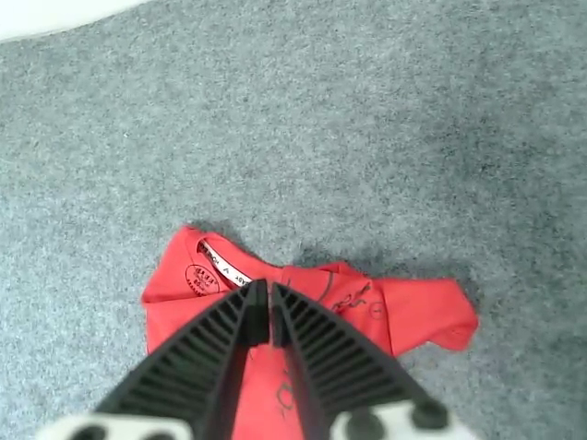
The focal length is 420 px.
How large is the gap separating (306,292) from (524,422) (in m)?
0.160

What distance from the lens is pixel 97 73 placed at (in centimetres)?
40.5

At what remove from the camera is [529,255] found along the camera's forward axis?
0.915ft

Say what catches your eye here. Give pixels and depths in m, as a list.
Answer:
- red shirt [367, 306]: 0.267 m

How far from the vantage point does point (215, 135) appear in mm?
359

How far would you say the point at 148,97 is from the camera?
38.4cm

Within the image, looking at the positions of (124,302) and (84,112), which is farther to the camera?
(84,112)

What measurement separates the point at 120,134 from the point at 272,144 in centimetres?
15.1

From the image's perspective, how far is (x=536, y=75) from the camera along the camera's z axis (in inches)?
11.61

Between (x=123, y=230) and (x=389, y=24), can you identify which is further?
(x=123, y=230)

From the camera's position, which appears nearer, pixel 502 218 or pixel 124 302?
pixel 502 218

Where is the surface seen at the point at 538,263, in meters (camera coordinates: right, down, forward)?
(0.162, 0.029, 0.277)

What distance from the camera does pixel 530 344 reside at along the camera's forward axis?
0.889 feet

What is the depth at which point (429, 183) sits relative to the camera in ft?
0.997

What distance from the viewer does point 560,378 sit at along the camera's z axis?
0.865 feet

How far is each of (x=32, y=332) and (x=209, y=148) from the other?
234 mm

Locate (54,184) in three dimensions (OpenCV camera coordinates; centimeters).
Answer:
(-22.8, -3.4, 39.9)

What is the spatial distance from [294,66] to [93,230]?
0.754 feet
